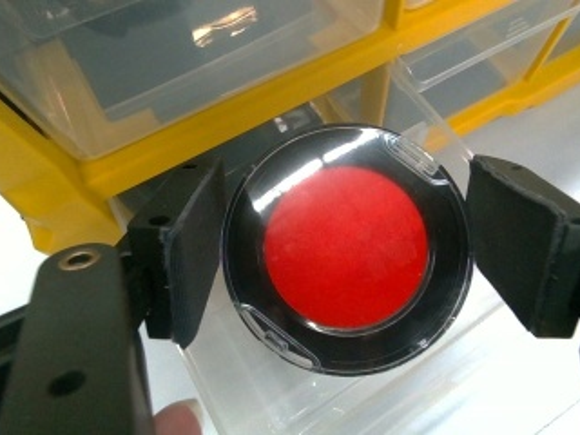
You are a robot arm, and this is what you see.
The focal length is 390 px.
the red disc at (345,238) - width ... 3.7 cm
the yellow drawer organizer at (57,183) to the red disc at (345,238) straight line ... 8.3 cm
